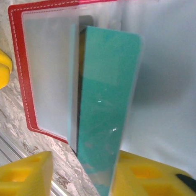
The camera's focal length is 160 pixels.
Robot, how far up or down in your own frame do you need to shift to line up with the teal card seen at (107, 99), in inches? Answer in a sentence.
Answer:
In the tool frame, the teal card seen at (107, 99)'s up/down displacement from the approach line is 1.6 inches up.
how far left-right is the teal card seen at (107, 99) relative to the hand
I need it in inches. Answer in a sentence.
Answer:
The left/right gap between the gripper fingers and the teal card seen at (107, 99) measures 0.4 inches to the right.
